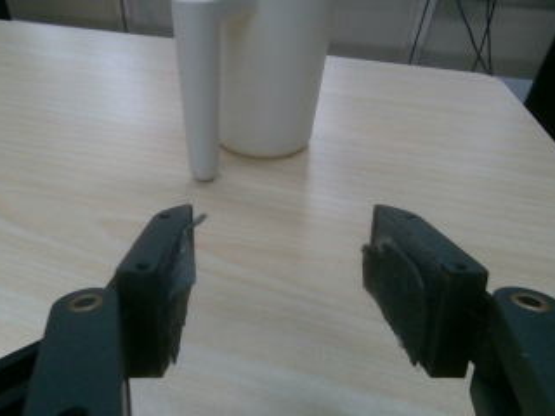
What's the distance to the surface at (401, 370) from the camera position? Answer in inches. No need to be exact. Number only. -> 6
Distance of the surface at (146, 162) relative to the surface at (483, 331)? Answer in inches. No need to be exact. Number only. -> 8
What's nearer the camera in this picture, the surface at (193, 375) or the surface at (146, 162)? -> surface at (193, 375)
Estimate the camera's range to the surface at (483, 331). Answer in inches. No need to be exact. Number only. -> 3
